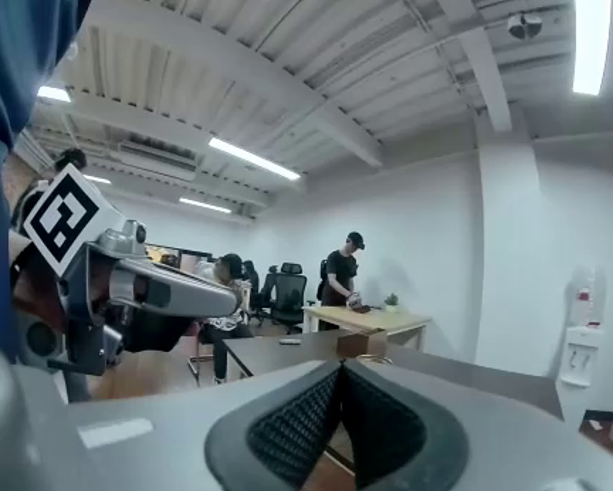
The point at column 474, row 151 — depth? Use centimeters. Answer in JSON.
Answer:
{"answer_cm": 162.9}
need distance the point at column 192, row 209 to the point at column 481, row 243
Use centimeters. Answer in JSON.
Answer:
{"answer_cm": 530.1}
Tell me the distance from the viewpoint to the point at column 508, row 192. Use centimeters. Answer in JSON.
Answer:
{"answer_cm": 123.4}
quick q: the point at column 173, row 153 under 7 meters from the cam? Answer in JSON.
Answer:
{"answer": true}
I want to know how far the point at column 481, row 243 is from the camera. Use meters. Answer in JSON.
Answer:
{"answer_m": 1.535}
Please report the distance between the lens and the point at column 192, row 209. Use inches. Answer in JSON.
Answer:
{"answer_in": 185.2}
